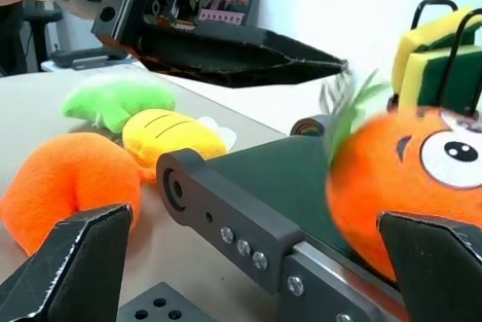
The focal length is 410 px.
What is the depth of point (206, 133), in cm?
32.6
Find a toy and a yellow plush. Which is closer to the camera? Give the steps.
Toy: pixel (77, 173), depth ≈ 26.0 cm
Yellow plush: pixel (153, 133), depth ≈ 32.3 cm
Depths: 26.0 < 32.3
Answer: toy
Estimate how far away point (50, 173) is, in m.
0.26
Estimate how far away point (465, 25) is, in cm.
44.0
